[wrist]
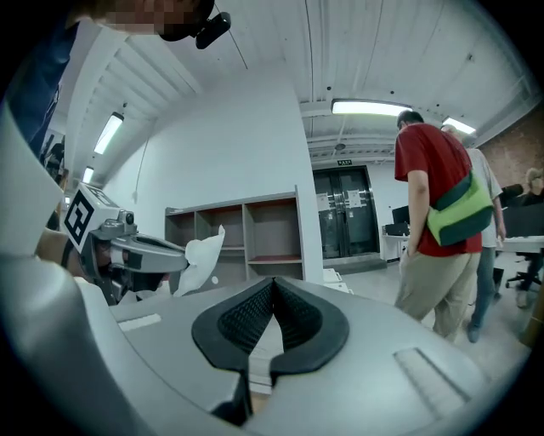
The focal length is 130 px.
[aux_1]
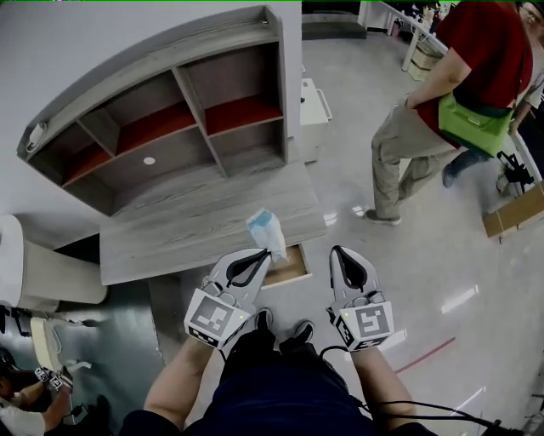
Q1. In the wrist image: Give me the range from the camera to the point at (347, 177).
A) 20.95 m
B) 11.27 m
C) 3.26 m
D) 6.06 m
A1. C

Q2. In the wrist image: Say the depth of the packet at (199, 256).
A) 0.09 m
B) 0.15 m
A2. B

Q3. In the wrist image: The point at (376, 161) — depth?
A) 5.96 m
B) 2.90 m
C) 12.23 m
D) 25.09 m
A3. B

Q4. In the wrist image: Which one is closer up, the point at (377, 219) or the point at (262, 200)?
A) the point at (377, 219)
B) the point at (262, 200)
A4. B

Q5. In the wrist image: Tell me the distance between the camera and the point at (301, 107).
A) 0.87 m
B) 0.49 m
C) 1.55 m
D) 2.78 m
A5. C

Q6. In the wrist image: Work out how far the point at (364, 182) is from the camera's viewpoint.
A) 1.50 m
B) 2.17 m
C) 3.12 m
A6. C

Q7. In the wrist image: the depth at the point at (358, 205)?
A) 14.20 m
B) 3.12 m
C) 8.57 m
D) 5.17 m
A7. B

